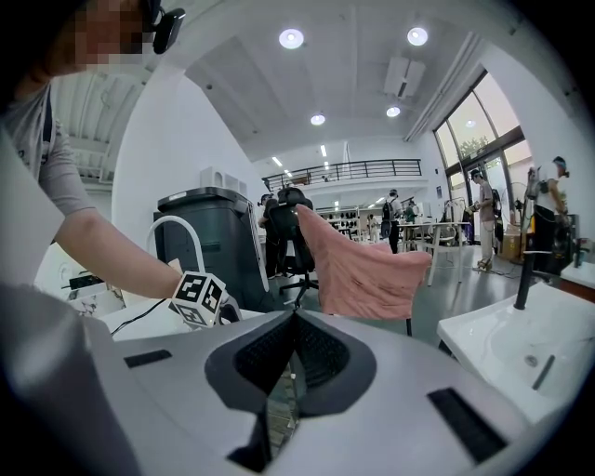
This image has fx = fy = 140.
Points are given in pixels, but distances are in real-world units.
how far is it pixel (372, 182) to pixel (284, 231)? 519 cm
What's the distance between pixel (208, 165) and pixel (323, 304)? 266 cm
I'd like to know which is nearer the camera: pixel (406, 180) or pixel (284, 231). pixel (284, 231)
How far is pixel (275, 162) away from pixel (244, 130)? 190 cm
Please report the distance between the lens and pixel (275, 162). 591 cm
